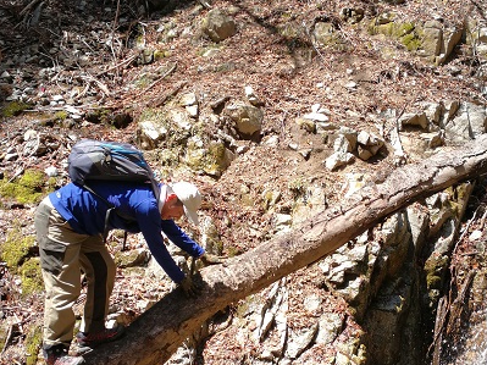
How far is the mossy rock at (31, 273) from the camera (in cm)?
530.5
